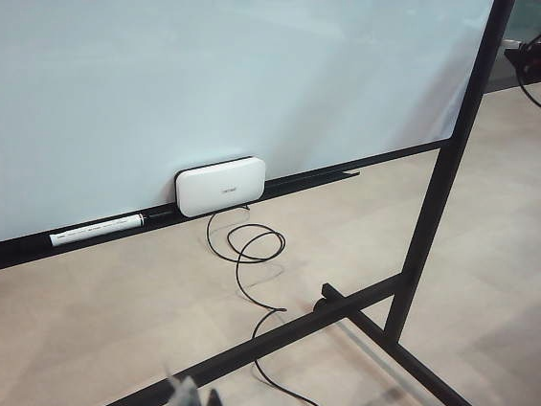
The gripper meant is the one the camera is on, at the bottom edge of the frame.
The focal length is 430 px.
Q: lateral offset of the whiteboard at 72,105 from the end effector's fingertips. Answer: That's 172 millimetres left.
